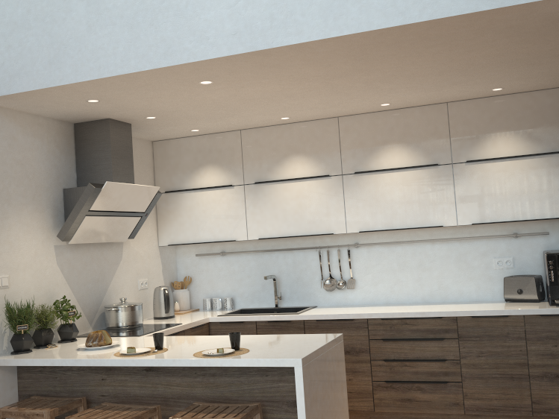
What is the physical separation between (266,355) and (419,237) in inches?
95.2

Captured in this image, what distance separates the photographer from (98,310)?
499 cm

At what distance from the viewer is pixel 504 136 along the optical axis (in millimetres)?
4912

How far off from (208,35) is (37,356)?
210cm

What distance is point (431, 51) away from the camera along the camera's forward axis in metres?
3.60

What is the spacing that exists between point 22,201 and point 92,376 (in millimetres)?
1255

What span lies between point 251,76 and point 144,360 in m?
1.71

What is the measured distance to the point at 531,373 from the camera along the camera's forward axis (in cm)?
457

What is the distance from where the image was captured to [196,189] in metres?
5.79

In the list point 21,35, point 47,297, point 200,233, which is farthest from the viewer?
point 200,233

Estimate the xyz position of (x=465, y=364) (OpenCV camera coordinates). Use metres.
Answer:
(1.32, 1.10, 4.72)

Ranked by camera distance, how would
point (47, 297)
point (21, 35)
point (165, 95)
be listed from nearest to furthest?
point (21, 35), point (165, 95), point (47, 297)

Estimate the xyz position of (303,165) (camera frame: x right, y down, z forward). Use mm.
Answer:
(196, -359, 5442)

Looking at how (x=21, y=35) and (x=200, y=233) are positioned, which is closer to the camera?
(x=21, y=35)

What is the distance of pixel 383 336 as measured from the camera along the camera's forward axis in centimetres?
492

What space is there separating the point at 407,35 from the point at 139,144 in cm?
308

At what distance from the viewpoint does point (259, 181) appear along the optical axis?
5.57m

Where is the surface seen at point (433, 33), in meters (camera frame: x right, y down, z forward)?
(0.76, -0.87, 3.28)

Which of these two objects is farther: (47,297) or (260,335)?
(47,297)

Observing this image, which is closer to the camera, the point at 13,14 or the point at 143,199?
the point at 13,14

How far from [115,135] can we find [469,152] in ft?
8.67

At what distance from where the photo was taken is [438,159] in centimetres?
507

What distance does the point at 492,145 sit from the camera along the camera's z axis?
4.94m
